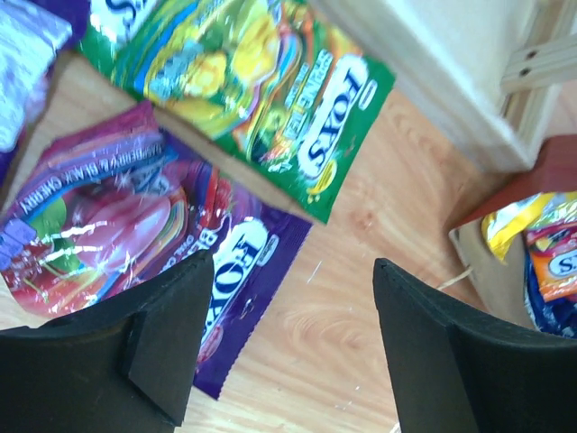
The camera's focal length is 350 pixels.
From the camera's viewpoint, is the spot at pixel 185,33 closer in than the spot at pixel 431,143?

yes

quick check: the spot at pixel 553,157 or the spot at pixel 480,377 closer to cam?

Going with the spot at pixel 480,377.

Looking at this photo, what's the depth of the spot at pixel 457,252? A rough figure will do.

The camera is 15 inches from the spot at pixel 457,252.

